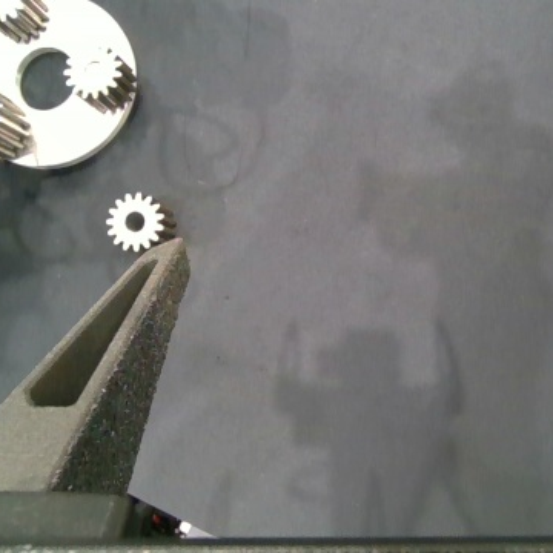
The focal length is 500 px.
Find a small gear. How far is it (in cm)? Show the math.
Location: (140, 223)
Endpoints: (108, 233), (165, 208)
Span in the image = √((165 - 108)² + (233 - 208)²) = 62 px
True span ≈ 4.4 cm
Depth = focal length × true span / span in the image = 500 × 4.4 / 62 = 35.5 cm
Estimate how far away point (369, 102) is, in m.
0.38
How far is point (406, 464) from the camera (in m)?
0.35
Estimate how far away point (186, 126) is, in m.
0.38
